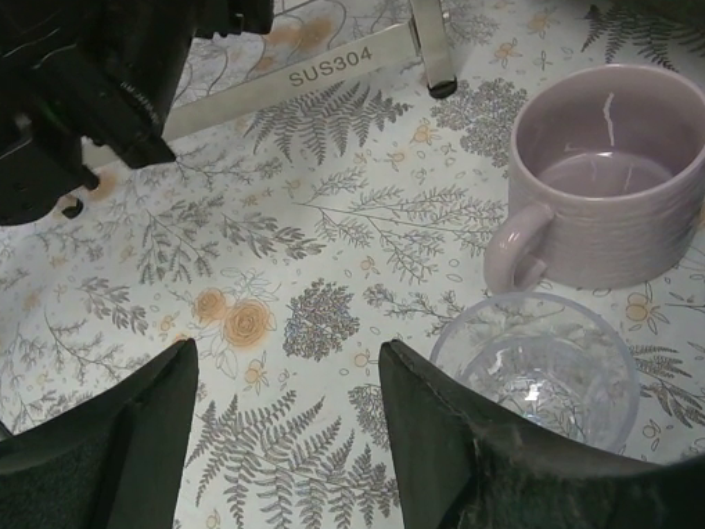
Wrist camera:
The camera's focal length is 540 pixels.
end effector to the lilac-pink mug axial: 19.2 cm
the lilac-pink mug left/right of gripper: right
